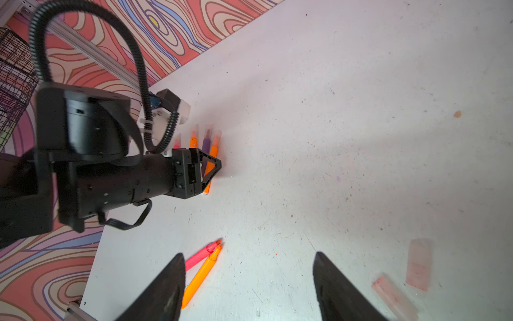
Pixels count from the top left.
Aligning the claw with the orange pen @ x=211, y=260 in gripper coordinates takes 5.5 cm left and 18.5 cm down.
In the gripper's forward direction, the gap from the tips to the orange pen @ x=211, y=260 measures 13.5 cm.
